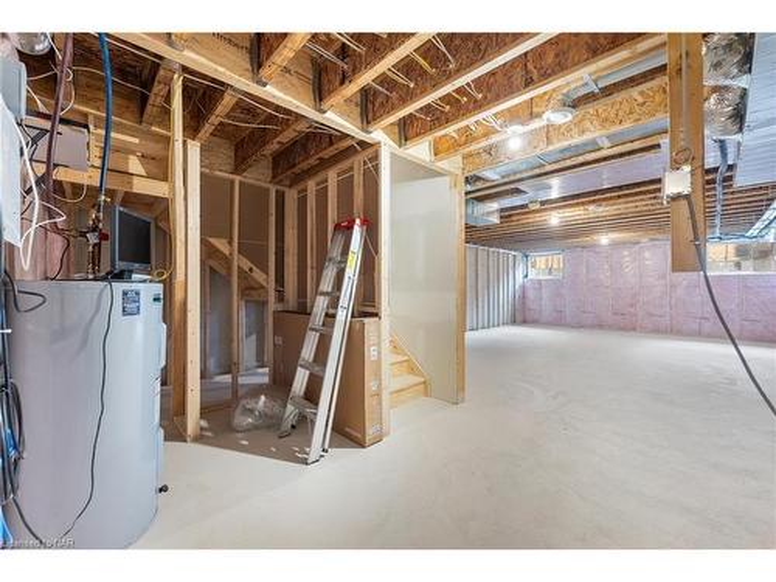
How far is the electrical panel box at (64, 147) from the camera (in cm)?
176.8
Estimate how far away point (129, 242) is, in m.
1.71
